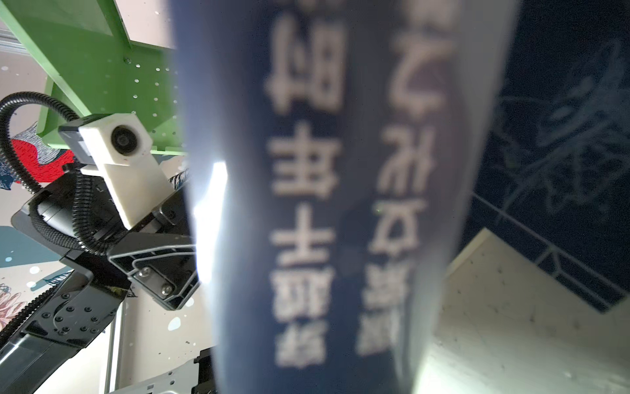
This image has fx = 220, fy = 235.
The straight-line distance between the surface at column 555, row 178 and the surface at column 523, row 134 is 1.8 cm.
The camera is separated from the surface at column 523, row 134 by 8.4 cm.
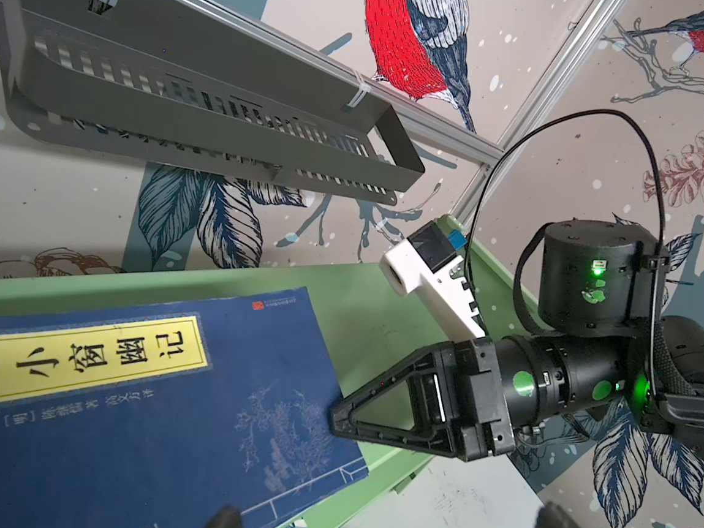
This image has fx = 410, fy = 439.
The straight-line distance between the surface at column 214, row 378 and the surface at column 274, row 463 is 5.8 cm.
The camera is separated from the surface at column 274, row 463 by 23.5 cm.
